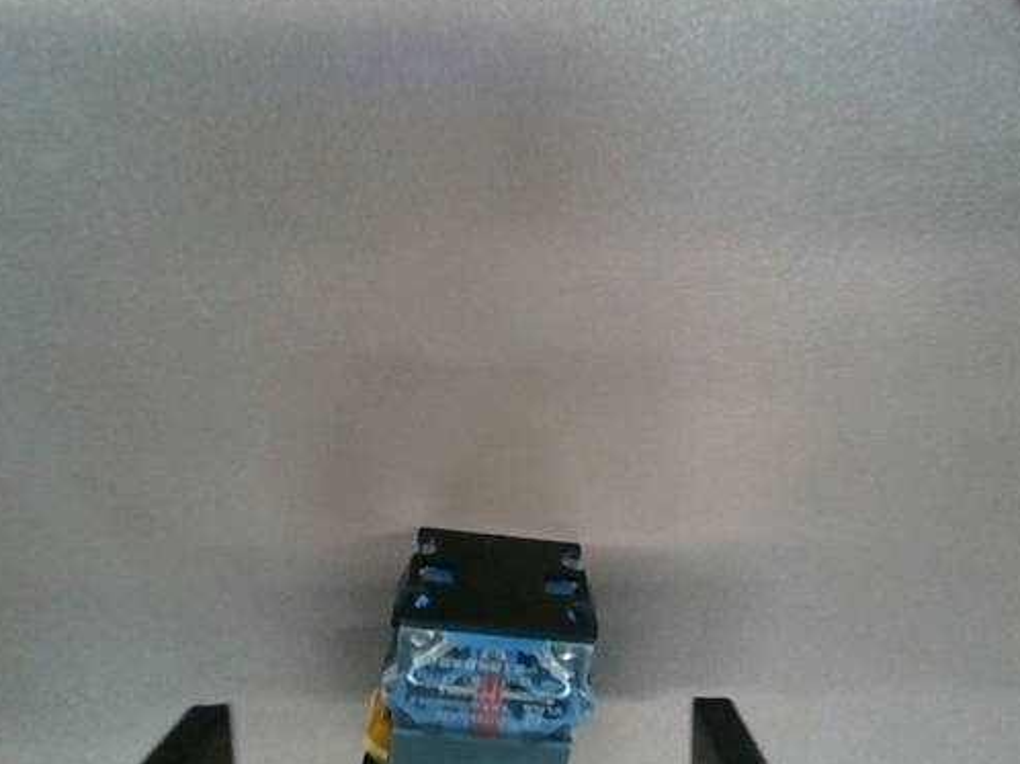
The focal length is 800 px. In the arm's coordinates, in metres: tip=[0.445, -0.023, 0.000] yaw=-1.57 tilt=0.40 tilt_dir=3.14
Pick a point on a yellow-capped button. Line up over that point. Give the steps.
Yellow-capped button: at (480, 699)
Where the gripper would land: (466, 720)
Offset right in the picture ≈ 0.004 m
Offset up in the picture ≈ 0.025 m
Picture right, in the arm's axes = (cos(yaw), sin(yaw)) = (cos(-1.57), sin(-1.57)) = (0.001, -1.000)
Picture up, in the arm's axes = (-sin(yaw), cos(yaw)) = (1.000, 0.001)
Move = offset right * picture right + offset up * picture up = 0.004 * (0.001, -1.000) + 0.025 * (1.000, 0.001) = (0.025, -0.004) m
Target = tip + move = (0.445, -0.023) + (0.025, -0.004) = (0.470, -0.027) m
Distance to move = sqrt(0.025^2 + (-0.004)^2) = 0.025 m
Lined up before the move (within 0.02 m)? 0.025 >= 0.02, so no
